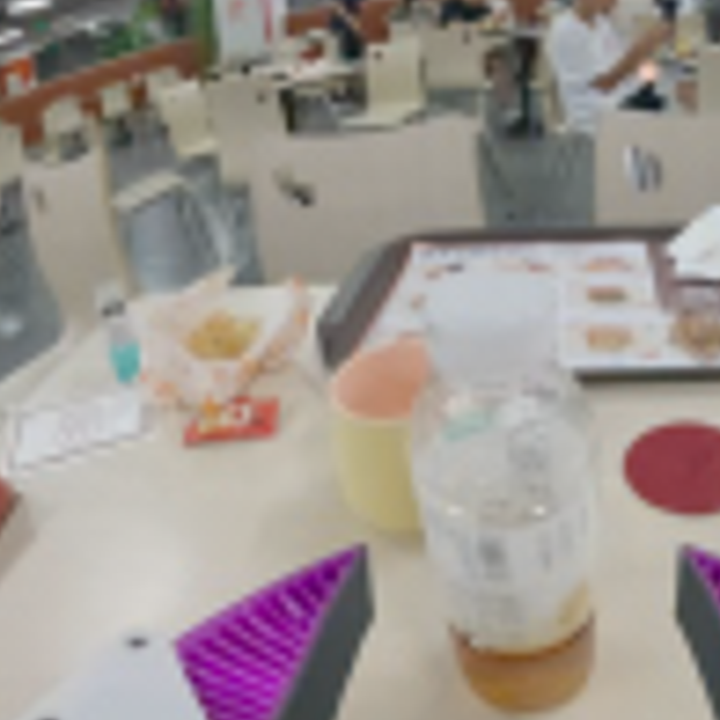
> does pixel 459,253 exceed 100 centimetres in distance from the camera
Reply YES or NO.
NO
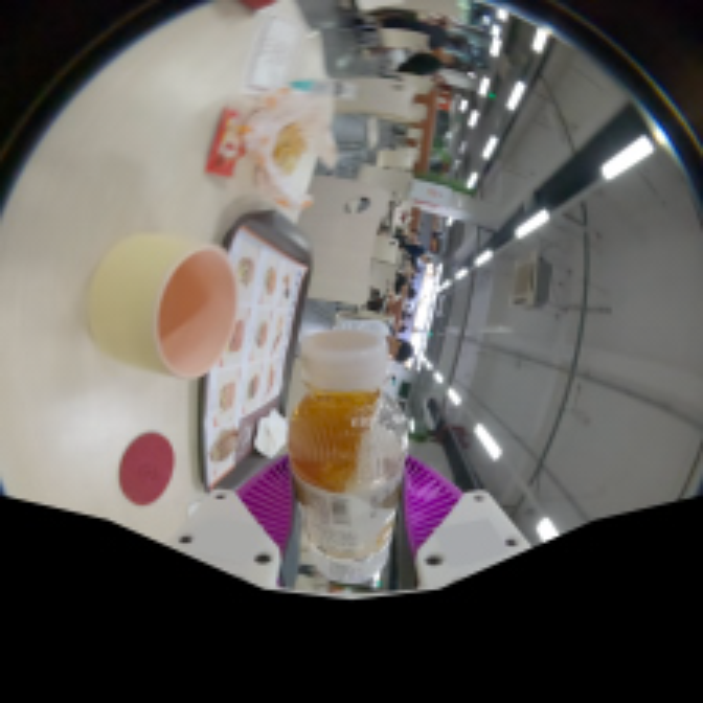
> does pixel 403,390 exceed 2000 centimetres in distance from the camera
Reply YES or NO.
NO
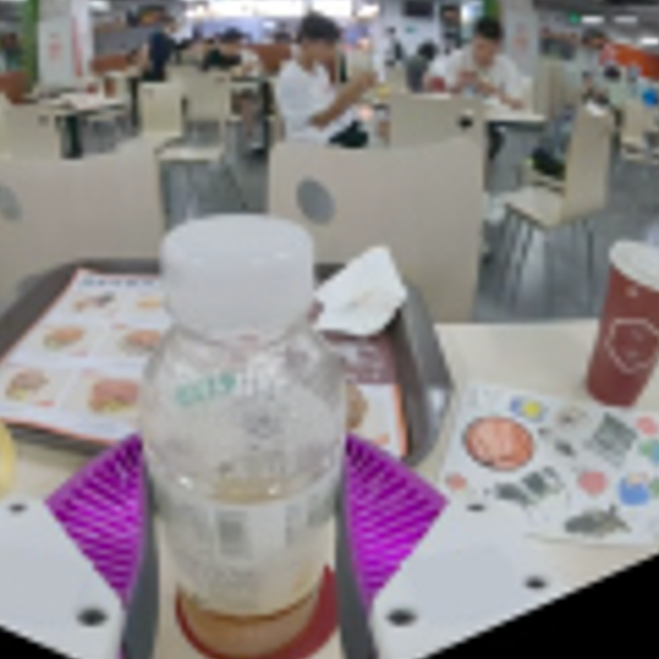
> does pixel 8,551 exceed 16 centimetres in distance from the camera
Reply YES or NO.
NO
